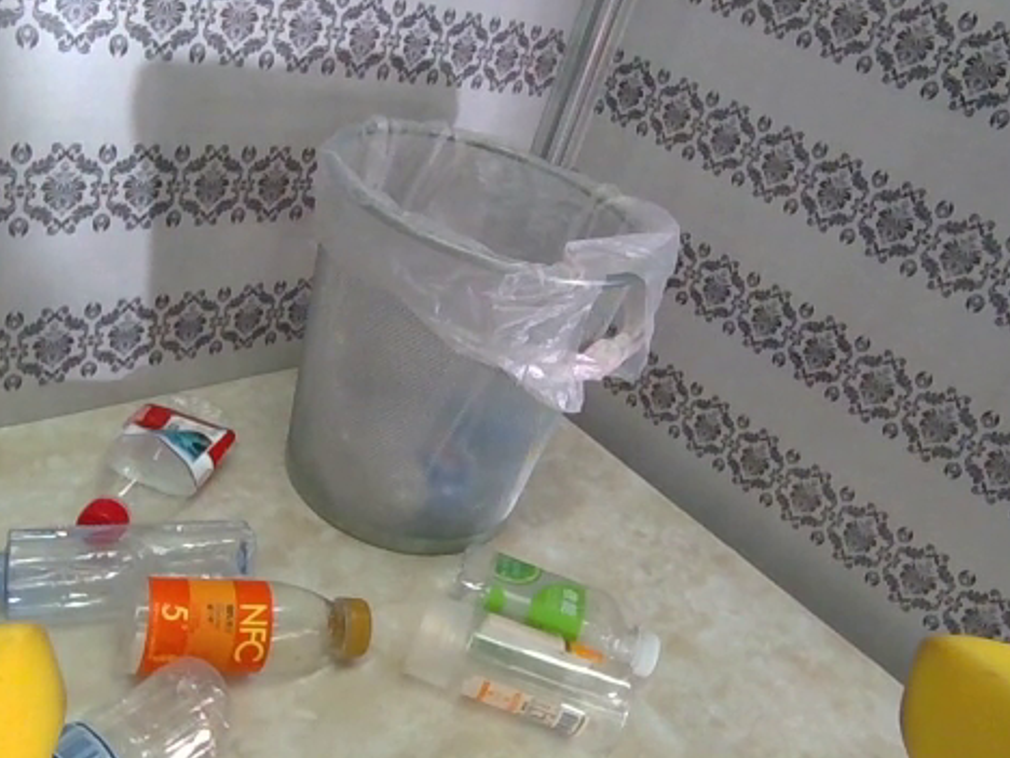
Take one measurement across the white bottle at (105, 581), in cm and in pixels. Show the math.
Actual span: about 5.9 cm
Edges: (104, 525), (107, 617)
Apparent span = sqrt((107 - 104)^2 + (617 - 525)^2) = 92 px
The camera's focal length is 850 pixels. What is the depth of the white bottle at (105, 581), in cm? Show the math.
Distance = focal length * actual span / apparent span = 850 * 5.9 / 92 = 54.5 cm
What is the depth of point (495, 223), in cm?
76.6
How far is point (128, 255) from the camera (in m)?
0.67
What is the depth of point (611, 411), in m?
0.97
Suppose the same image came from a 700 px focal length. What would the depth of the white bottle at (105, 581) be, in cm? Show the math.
Distance = focal length * actual span / apparent span = 700 * 5.9 / 92 = 44.9 cm
